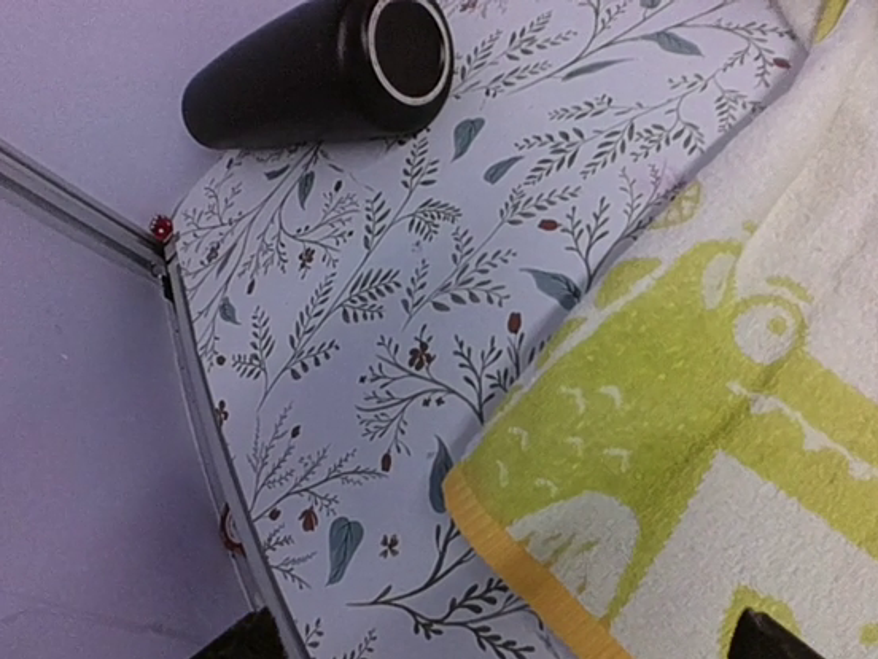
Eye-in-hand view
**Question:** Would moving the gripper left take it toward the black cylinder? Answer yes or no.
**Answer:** Yes

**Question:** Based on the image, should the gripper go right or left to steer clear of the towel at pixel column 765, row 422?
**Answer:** Left

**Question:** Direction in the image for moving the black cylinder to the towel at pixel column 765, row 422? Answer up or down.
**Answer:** Down

